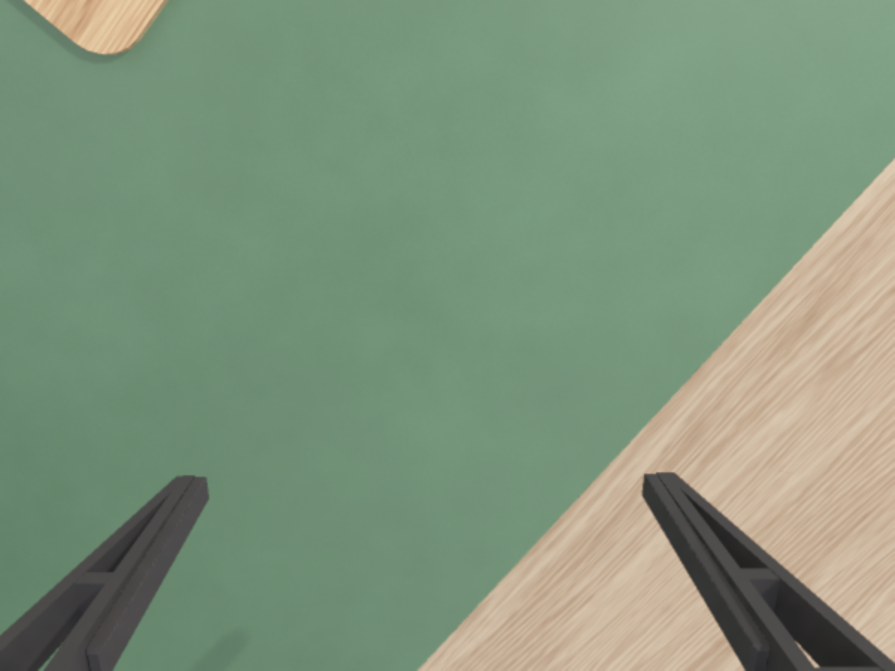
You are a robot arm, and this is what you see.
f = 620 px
Prompt: quick check: pixel (465, 420) left or right of the tool tip
Response: Right.

Prompt: what's the in-plane offset to pixel (593, 186) from the tool tip's line
Round it. Say it as you would aloud.
Response: Right by five centimetres / up by four centimetres.

Prompt: What is the remaining forward travel for the fingers to reach pixel (593, 186)? Round it. Say it as you would aloud.
Response: Nine centimetres.

Prompt: What's the approach distance from the fingertips to pixel (465, 420)? Round it. Say it as you would aloud.
Response: Nine centimetres.

